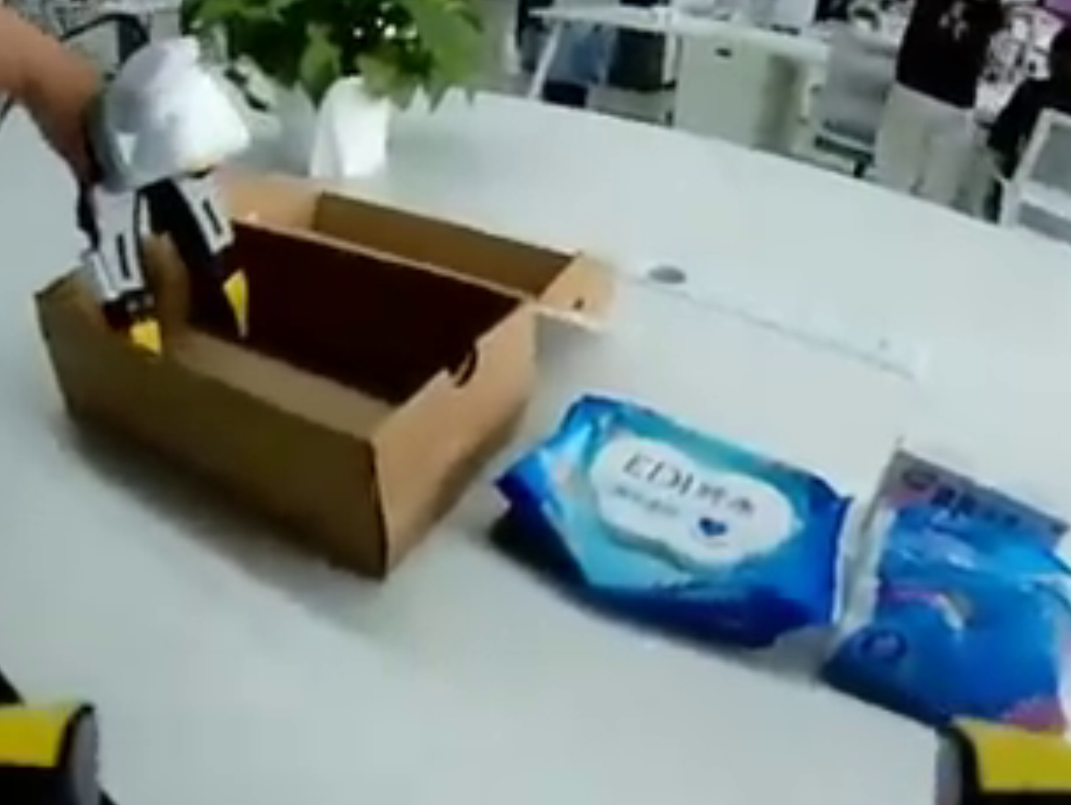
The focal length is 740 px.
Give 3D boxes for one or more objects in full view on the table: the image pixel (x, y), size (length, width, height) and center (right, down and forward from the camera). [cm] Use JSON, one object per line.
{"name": "blue plastic package", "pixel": [666, 523], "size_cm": [16.8, 11.5, 3.7], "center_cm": [7.5, 6.7, 37.3]}

